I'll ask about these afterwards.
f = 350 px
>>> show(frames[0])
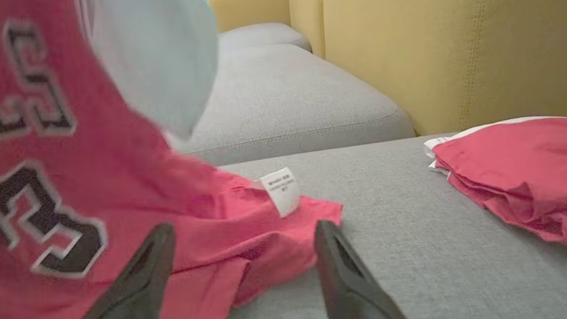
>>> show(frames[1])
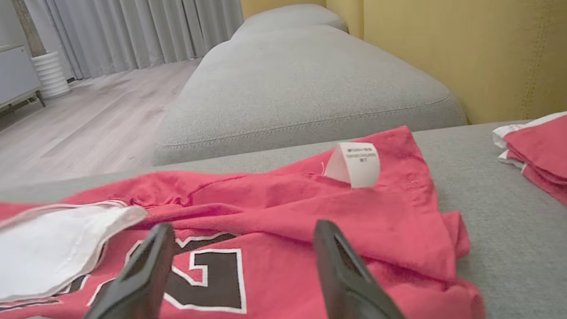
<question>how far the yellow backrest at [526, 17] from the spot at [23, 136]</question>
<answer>243.7 cm.</answer>
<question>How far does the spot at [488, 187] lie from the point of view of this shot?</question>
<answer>27.2 cm.</answer>
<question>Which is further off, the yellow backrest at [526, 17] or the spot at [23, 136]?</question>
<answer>The spot at [23, 136].</answer>
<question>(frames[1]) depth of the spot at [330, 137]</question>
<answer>58.1 cm.</answer>
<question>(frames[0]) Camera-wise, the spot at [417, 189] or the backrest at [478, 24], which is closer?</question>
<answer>The spot at [417, 189].</answer>
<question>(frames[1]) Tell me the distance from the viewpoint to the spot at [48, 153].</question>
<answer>161.7 cm.</answer>
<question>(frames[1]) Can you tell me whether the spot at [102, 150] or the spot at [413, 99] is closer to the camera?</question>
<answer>The spot at [413, 99].</answer>
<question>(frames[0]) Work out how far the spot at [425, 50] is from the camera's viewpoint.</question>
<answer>63.7 cm.</answer>
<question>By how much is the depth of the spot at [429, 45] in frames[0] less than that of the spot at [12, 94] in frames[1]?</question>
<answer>170.3 cm.</answer>
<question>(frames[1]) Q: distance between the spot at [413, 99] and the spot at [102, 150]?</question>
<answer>144.3 cm.</answer>
